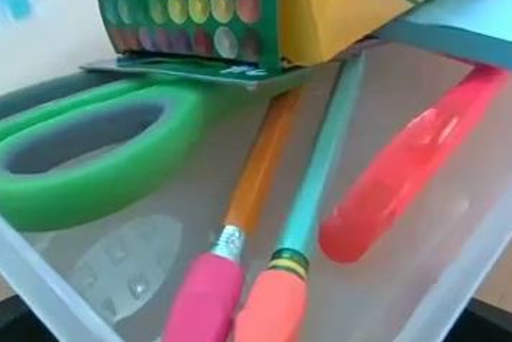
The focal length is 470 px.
How far away from the fingertips is the orange-red pen located at (x=402, y=177)? Measure in mm. -> approximately 50 millimeters
